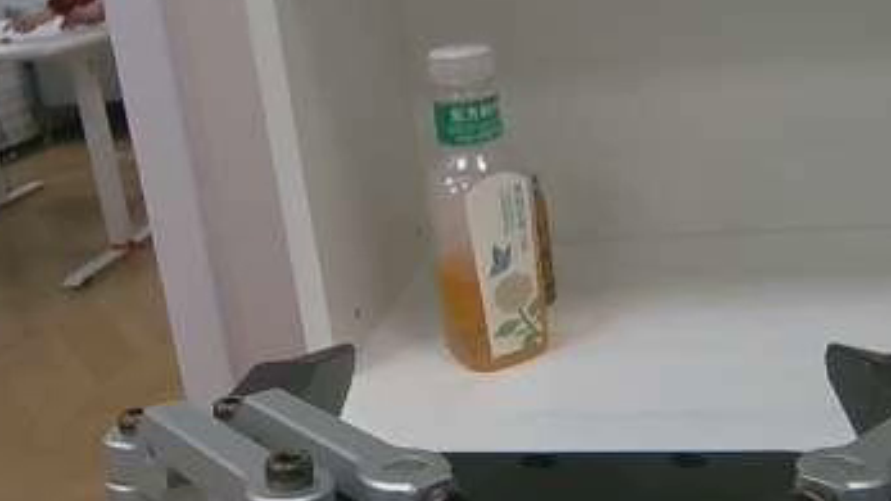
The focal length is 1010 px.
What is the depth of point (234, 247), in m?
0.915
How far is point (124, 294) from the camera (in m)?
2.974
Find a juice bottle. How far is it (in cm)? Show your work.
Location: (494, 265)
Endpoints: (469, 44), (504, 366)
Apparent size = √((504 − 469)² + (366 − 44)²) = 324 px
Actual size ≈ 20.4 cm
Depth = focal length × actual size ÷ apparent size = 1010 × 20.4 ÷ 324 = 63.6 cm
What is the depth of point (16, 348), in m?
2.681
